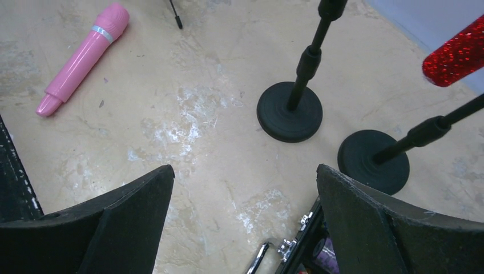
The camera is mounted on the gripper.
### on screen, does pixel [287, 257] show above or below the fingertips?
Below.

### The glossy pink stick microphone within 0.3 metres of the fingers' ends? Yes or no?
No.

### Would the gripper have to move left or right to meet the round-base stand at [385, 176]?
right

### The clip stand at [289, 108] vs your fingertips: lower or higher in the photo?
Higher.

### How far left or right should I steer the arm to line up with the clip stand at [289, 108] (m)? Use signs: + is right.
+0.072

